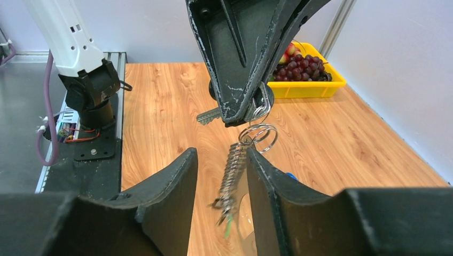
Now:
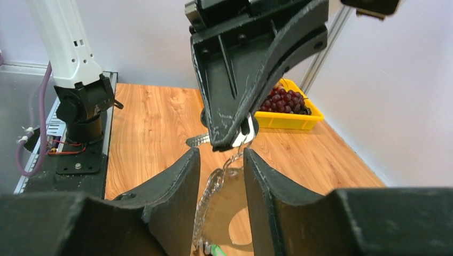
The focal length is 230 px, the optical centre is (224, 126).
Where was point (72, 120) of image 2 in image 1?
[81, 108]
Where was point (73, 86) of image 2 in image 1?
[76, 75]
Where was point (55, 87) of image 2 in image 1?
[60, 75]
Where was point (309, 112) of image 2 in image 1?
[330, 78]
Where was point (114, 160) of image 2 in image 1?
[128, 143]
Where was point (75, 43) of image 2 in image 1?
[72, 29]
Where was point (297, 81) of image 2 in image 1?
[316, 43]
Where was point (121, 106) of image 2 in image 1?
[130, 88]
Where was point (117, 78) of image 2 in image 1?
[126, 58]
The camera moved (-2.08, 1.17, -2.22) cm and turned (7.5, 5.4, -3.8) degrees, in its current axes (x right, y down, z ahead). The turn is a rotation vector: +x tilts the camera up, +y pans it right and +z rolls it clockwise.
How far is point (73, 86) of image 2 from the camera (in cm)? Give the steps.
Same point in image 1: (76, 75)
Lens distortion: small
Corrected for the turn = (76, 75) rotated by (-7.5, -5.4, 3.8) degrees = (50, 93)
Disparity in x = 50 − 73 = -23 px
Pixels from centre = 50 − 224 = -174 px
Depth = (focal length × move right − pixels from centre × move ahead) / disparity = (230 × (-2.08) − (-174) × (-2.22)) / (-23) = (-478.4 − 386.28) / (-23) = -864.68 / (-23) = 37.6 cm
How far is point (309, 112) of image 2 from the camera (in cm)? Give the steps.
Same point in image 1: (330, 78)
Lens distortion: small
Corrected for the turn = (330, 78) rotated by (-7.5, -5.4, 3.8) degrees = (305, 116)
Disparity in x = 305 − 309 = -4 px, too small to triangulate
Estimated depth ≈ 74.3 cm
